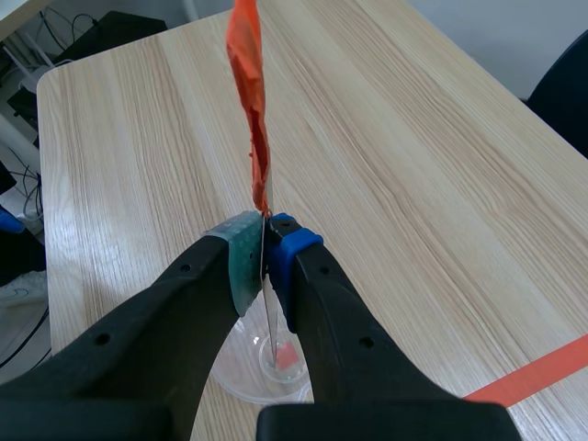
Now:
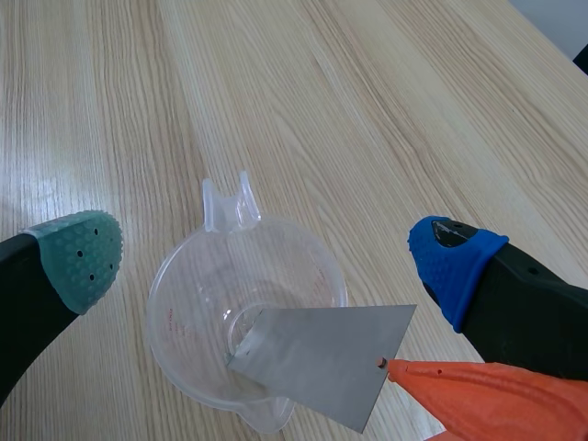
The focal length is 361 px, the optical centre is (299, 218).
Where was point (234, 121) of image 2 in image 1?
[248, 185]
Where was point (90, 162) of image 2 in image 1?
[141, 230]
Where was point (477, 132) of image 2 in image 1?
[444, 174]
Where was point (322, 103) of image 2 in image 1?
[317, 162]
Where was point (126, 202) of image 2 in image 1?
[172, 259]
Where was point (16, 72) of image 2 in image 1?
[77, 161]
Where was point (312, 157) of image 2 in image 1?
[312, 209]
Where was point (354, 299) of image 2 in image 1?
hidden
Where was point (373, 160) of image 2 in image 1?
[360, 207]
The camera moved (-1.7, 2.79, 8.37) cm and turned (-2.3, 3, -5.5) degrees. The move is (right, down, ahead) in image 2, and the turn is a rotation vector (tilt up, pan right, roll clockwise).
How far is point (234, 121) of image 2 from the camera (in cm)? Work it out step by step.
Same point in image 1: (248, 185)
Lens distortion: small
Corrected for the turn = (248, 185) rotated by (2.3, -3, 5.5) degrees = (232, 164)
Parallax in y = 164 − 121 = 43 px
Pixels from centre = 164 − 218 = -54 px
Depth = (focal length × move down − pixels from centre × move ahead) / parallax = (361 × 2.79 − (-54) × 8.37) / 43 = (1007.19 − (-451.98)) / 43 = 1459.17 / 43 = 33.9 cm
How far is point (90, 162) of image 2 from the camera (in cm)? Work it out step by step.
Same point in image 1: (141, 230)
Lens distortion: small
Corrected for the turn = (141, 230) rotated by (2.3, -3, 5.5) degrees = (118, 199)
Parallax in y = 199 − 162 = 37 px
Pixels from centre = 199 − 218 = -19 px
Depth = (focal length × move down − pixels from centre × move ahead) / parallax = (361 × 2.79 − (-19) × 8.37) / 37 = (1007.19 − (-159.03)) / 37 = 1166.22 / 37 = 31.5 cm
